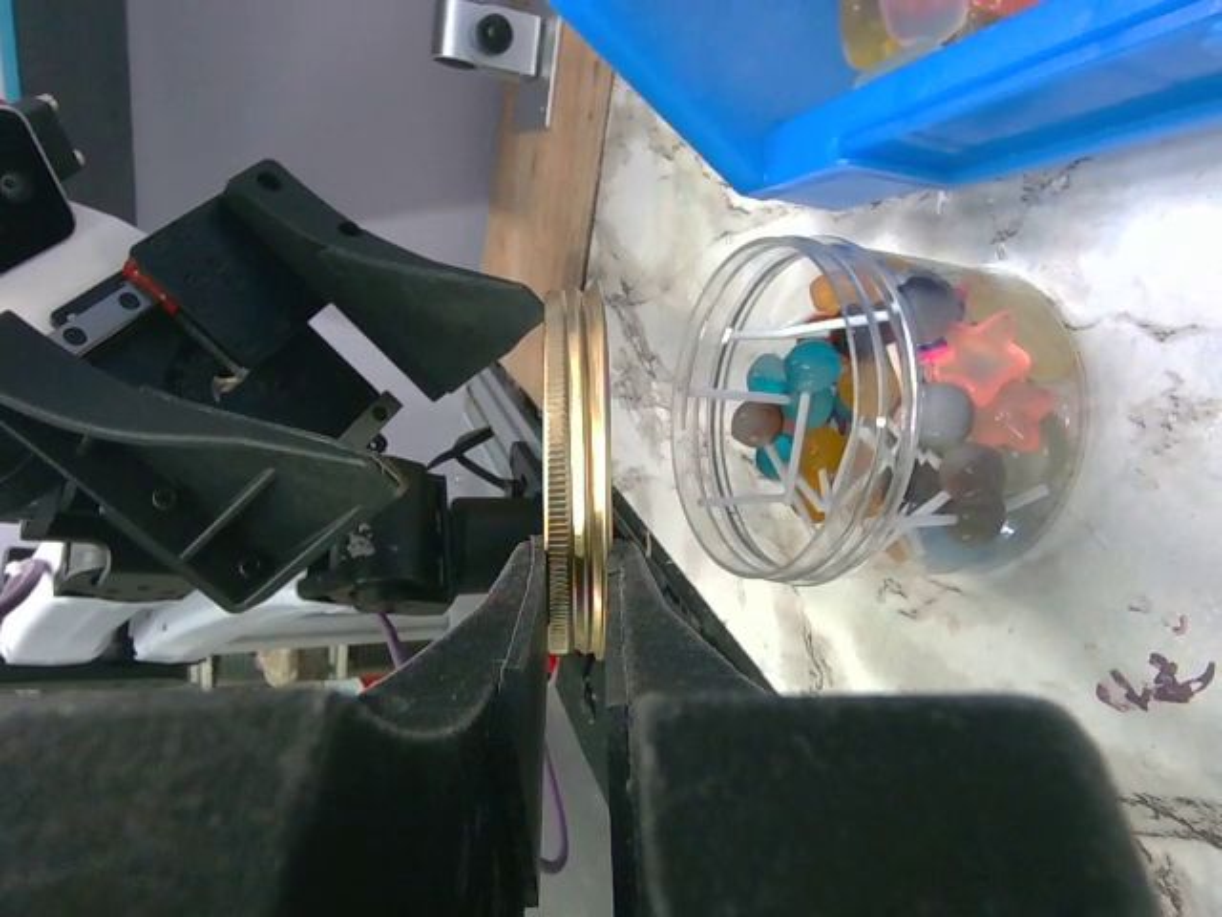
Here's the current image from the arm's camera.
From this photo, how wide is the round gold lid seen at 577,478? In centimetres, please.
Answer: 1.2 centimeters
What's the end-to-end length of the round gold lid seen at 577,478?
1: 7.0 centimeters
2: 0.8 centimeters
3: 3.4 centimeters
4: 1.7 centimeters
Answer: 1: 7.0 centimeters
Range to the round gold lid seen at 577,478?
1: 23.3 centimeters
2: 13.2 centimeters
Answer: 2: 13.2 centimeters
